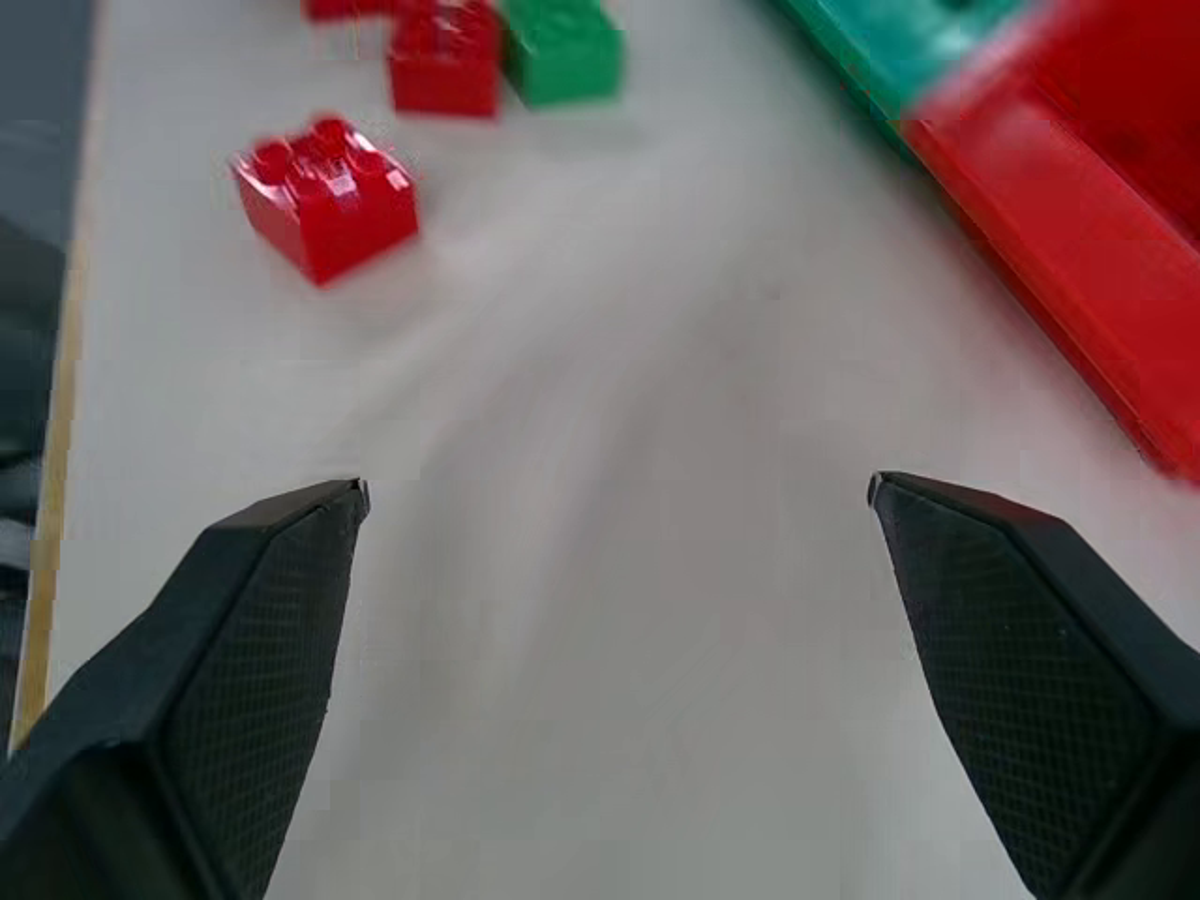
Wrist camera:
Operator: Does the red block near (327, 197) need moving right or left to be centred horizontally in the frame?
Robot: right
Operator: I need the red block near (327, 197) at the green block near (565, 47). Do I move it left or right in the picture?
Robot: right
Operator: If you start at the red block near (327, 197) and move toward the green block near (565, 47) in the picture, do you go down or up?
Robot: up
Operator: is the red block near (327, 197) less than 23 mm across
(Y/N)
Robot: N
